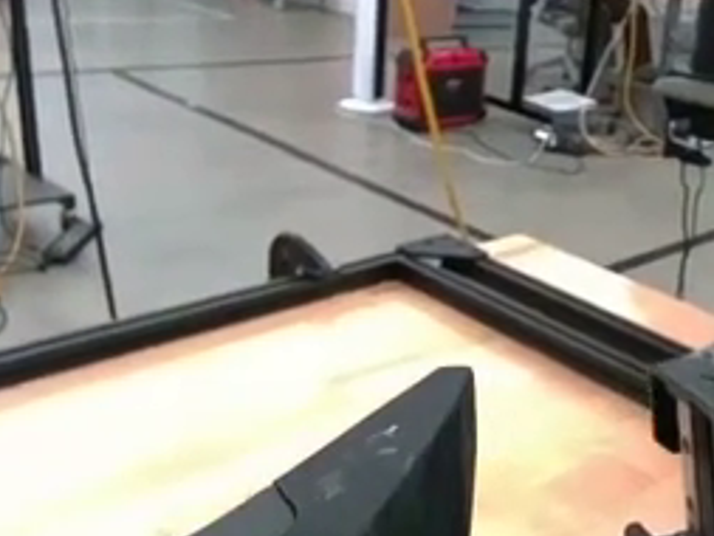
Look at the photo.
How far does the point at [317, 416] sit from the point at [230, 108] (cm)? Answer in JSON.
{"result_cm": 455}
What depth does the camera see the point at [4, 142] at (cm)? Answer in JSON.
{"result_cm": 353}
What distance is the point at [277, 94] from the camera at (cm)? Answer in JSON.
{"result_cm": 539}
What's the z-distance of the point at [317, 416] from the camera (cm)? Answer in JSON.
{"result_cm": 64}
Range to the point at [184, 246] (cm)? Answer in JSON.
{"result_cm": 328}
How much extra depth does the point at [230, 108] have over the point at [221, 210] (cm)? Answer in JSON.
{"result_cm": 142}
